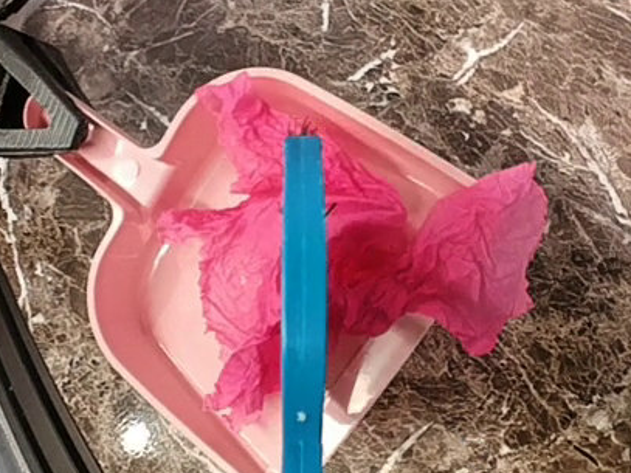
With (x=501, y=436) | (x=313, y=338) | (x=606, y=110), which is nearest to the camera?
(x=313, y=338)

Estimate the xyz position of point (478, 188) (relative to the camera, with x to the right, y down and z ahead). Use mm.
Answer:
(53, -16, 168)

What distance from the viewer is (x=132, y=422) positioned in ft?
1.020

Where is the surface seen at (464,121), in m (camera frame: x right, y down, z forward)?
(0.092, -0.071, 0.315)

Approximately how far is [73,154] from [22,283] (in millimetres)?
219

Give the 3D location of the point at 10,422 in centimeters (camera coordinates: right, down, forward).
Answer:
(-23.0, 14.0, 33.9)

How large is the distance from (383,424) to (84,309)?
0.735ft

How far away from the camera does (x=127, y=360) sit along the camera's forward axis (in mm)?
210

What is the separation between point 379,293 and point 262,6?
0.316m

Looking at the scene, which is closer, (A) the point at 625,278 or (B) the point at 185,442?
(A) the point at 625,278

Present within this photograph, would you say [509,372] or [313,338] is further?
[509,372]

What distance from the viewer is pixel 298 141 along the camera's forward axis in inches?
4.32

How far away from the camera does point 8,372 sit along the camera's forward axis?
35.6cm

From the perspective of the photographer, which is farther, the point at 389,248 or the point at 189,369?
the point at 189,369

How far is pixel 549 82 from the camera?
306mm

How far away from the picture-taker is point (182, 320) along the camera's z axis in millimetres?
224

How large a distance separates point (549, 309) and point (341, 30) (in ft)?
0.795

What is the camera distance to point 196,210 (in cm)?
22.2

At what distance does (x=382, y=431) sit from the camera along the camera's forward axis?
26.6 cm

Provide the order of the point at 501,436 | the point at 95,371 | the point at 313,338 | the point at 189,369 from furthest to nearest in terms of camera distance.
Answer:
the point at 95,371, the point at 501,436, the point at 189,369, the point at 313,338

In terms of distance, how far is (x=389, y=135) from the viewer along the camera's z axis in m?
0.182

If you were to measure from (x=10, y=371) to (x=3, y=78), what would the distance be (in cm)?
24.3

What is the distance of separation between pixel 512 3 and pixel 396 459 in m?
0.307
